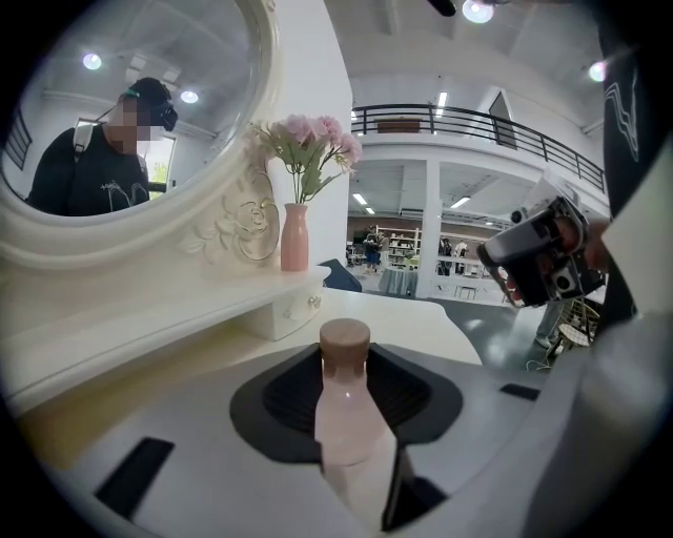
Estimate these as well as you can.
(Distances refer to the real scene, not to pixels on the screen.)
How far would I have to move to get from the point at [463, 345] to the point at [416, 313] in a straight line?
Around 137 millimetres.

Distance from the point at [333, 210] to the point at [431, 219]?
I'd say 2217 millimetres.

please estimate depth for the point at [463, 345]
Somewhere near 228 millimetres.

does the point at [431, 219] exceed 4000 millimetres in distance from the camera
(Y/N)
N

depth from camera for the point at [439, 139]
Roughly 1982 millimetres from the viewpoint.

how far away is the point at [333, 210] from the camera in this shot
About 778 millimetres.

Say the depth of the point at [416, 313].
That's 357 millimetres.

